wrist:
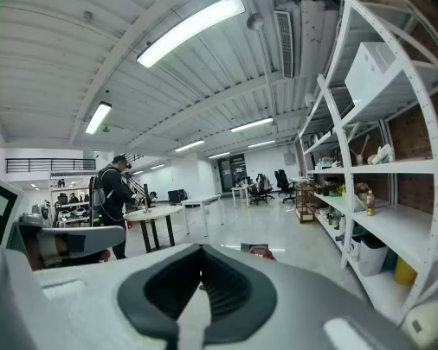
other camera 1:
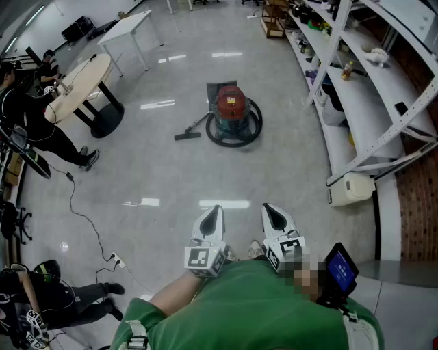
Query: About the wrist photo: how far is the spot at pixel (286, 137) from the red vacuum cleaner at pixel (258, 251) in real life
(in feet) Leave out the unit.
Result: 18.8
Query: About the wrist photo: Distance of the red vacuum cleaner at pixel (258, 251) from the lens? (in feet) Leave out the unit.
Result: 3.3
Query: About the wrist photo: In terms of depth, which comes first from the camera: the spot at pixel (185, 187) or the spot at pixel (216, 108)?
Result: spot at pixel (216, 108)
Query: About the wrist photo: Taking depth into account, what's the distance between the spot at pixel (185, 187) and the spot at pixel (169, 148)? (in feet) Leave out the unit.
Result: 5.8
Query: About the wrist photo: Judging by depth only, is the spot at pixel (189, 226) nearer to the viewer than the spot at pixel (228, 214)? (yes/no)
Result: Yes.
